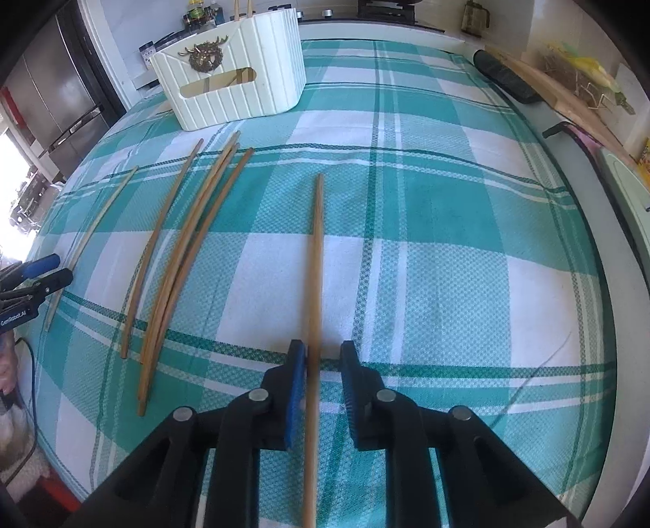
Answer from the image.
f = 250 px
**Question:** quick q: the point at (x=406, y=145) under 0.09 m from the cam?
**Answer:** No

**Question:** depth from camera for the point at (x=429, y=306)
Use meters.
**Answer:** 0.131 m

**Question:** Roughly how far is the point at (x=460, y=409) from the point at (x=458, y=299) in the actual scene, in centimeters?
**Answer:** 7.8 cm

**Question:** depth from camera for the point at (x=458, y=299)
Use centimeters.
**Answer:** 13.0 cm

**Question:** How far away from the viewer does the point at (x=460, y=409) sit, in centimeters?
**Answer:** 6.6 cm

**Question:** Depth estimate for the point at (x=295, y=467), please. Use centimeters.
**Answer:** 10.1 cm

